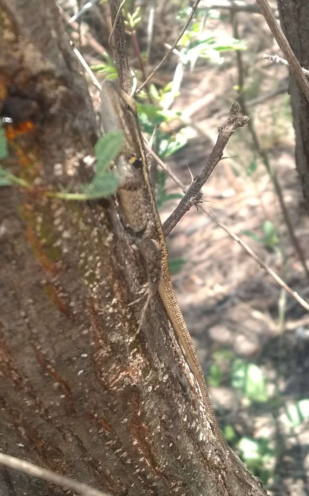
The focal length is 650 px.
how long is the thing, the lizard
Roughly is fine.

Around 21 cm.

The lizard at (147, 223) is how far from the thin branch at (208, 166)? Roughly is fine.

Around 6 cm.

Find the depth of the thin branch at (208, 166). Roughly is fine.

Around 32 cm.

What size is the thin branch at (208, 166) along its longest edge? Roughly is fine.

Around 7 cm.

